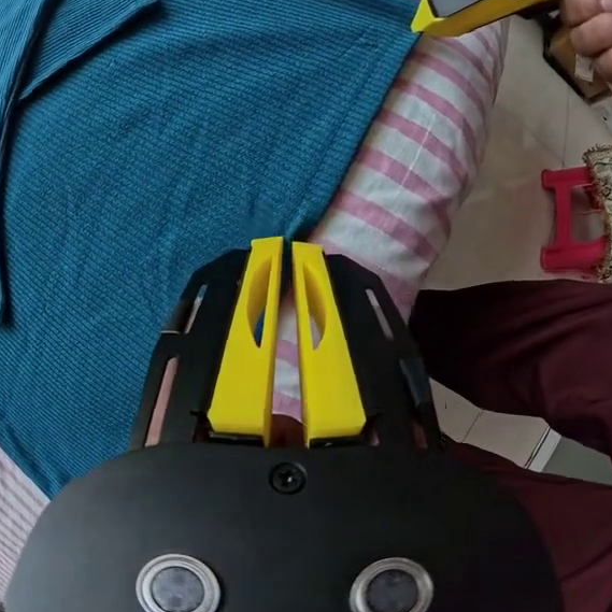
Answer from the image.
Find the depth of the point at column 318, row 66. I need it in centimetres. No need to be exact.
Approximately 19 cm.
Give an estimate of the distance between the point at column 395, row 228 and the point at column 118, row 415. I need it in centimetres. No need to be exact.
Approximately 27 cm.
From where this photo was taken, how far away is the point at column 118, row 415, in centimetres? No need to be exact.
Approximately 22 cm.
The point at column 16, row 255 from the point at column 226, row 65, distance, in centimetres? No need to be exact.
Approximately 26 cm.
